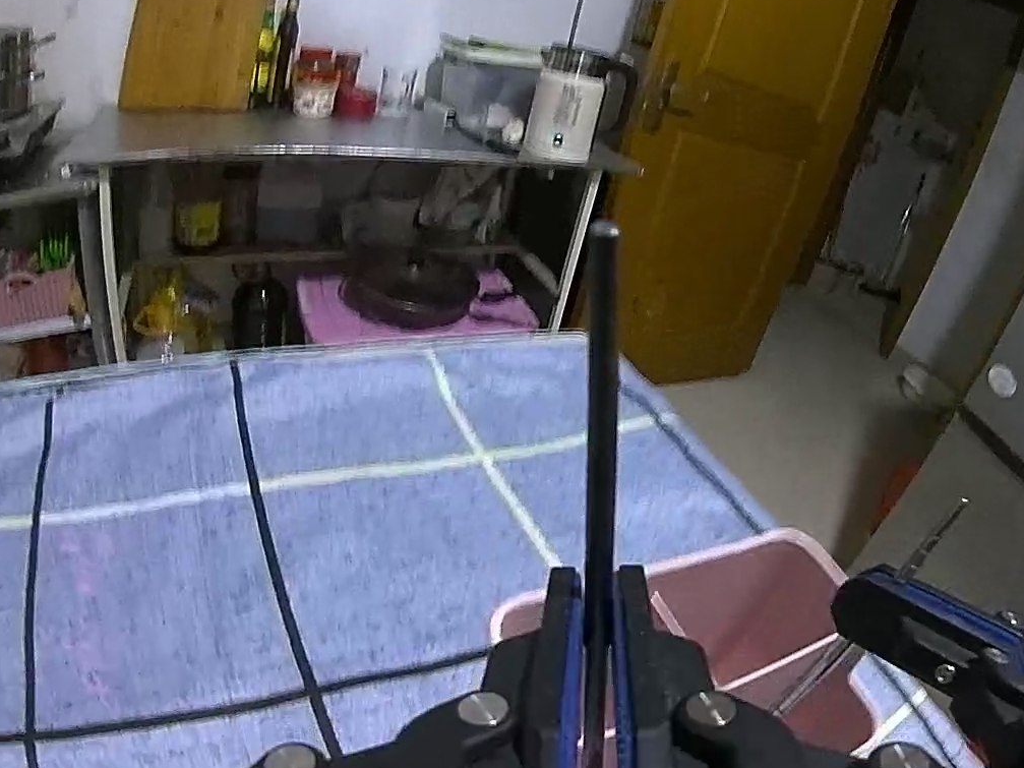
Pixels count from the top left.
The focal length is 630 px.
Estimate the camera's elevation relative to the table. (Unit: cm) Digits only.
30.1
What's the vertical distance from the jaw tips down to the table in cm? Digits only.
19.9
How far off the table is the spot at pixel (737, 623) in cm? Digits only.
8.5
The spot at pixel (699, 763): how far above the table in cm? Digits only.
23.0
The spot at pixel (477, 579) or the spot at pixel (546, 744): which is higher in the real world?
spot at pixel (546, 744)
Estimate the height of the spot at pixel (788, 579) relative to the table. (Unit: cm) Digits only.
11.8
